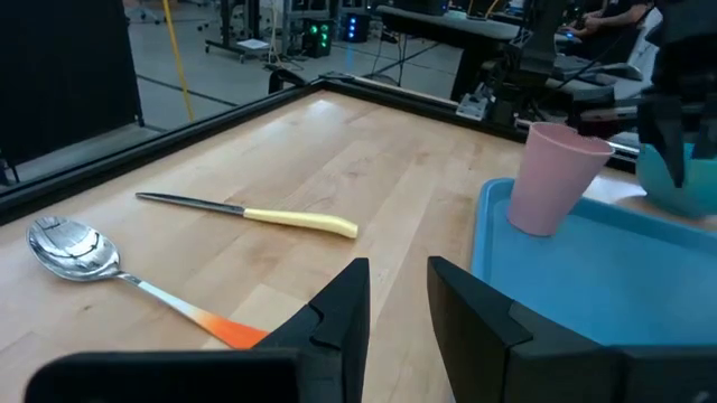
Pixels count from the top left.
Of the gripper's left or right sides in the wrist camera view, which one has the knife located at (309, 219)?
=> left
Would light from a torch held at the knife located at (309, 219) have to travel left or right across the picture to reach the spoon located at (73, 250)?
=> left
